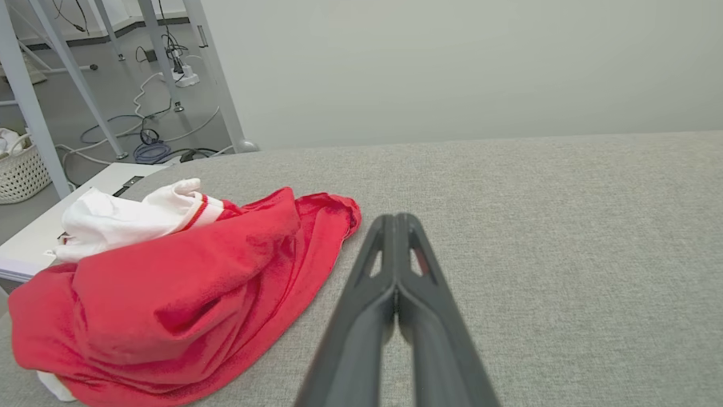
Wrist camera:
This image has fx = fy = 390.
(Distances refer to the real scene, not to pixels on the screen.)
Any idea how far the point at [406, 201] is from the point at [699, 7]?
Approximately 56.6 centimetres

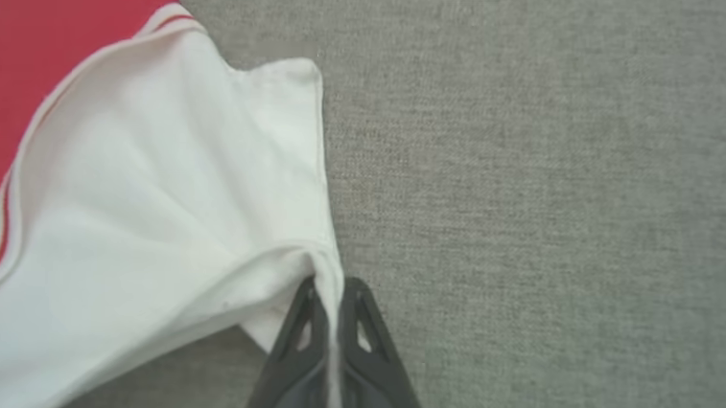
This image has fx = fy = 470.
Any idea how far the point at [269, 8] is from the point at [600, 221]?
Approximately 14.3 centimetres

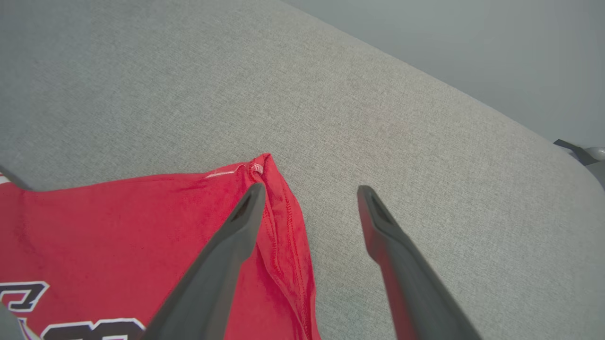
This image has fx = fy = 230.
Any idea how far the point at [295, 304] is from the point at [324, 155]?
Approximately 14.5 centimetres

